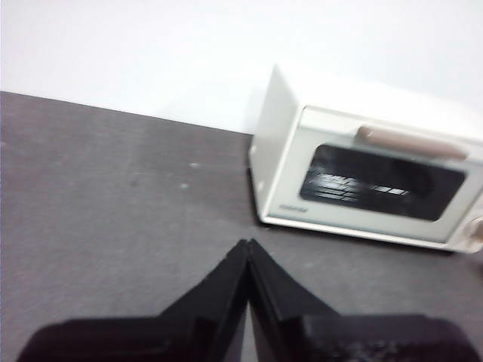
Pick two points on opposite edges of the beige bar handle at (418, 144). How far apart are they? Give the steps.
Physical size ≈ 13.6 cm
Opposite edges: (357, 132), (467, 155)
Size in the image = sqrt((467 - 357)^2 + (155 - 132)^2) = 112 px
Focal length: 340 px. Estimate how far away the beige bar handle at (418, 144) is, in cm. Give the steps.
Distance from the camera = focal length * physical size / size in the image = 340 * 13.6 / 112 = 41.3 cm
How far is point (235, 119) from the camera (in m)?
0.790
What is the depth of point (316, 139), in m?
0.419
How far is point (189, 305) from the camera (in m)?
0.083
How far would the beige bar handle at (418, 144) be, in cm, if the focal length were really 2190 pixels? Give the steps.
Distance from the camera = focal length * physical size / size in the image = 2190 * 13.6 / 112 = 265.9 cm
